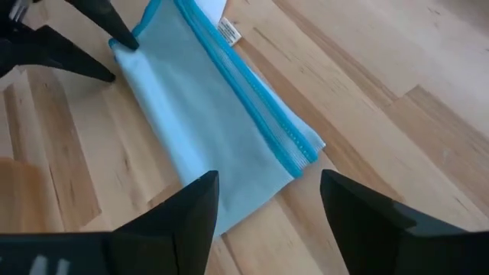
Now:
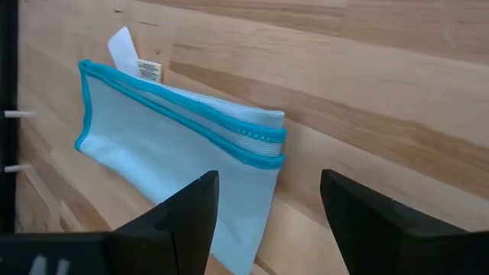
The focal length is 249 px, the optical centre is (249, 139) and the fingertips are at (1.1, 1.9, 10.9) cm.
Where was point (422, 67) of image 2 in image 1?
[420, 163]
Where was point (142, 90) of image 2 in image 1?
[218, 45]
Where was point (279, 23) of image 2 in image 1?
[349, 74]
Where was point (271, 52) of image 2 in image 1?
[331, 88]
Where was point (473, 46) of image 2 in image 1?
[454, 169]
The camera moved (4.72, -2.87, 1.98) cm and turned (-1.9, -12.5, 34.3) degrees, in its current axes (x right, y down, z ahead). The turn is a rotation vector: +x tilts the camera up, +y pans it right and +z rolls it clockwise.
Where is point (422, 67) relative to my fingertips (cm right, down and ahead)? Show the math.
Match in image 1: (420, 163)
Lens distortion: small
Without the rotation = (420, 163) rotated by (1.9, 12.5, -34.3) degrees = (490, 20)
Shift in x = 490 - 422 = 68 px
Pixels from centre = 490 - 249 = 241 px
Depth = (focal length * move right - pixels from centre * move ahead) / shift = (249 * 4.72 - 241 * 1.98) / 68 = (1175.28 - 477.18) / 68 = 698.1 / 68 = 10.3 cm
Right of the camera = (x - centre x) * depth / focal length = (422 - 249) * 10.3 / 249 = 7.2 cm
Down from the camera = (y - centre y) * depth / focal length = (67 - 139) * 10.3 / 249 = -3.0 cm
From the fingertips = (right, down, depth) - fingertips = (7.2, -3.0, 10.3) - (1.1, 1.9, 10.9) = (6.1, -4.9, -0.6) cm
Is that point where the fingertips would close? no
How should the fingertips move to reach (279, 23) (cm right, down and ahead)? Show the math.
Match in image 1: (349, 74)
Lens distortion: small
Without the rotation = (349, 74) rotated by (1.9, 12.5, -34.3) degrees = (351, -9)
Shift in x = 351 - 279 = 72 px
Pixels from centre = 351 - 249 = 102 px
Depth = (focal length * move right - pixels from centre * move ahead) / shift = (249 * 4.72 - 102 * 1.98) / 72 = (1175.28 - 201.96) / 72 = 973.32 / 72 = 13.5 cm
Right of the camera = (x - centre x) * depth / focal length = (279 - 249) * 13.5 / 249 = 1.6 cm
Down from the camera = (y - centre y) * depth / focal length = (23 - 139) * 13.5 / 249 = -6.3 cm
From the fingertips = (right, down, depth) - fingertips = (1.6, -6.3, 13.5) - (1.1, 1.9, 10.9) = (0.5, -8.2, 2.6) cm
Is that point where the fingertips would close? no
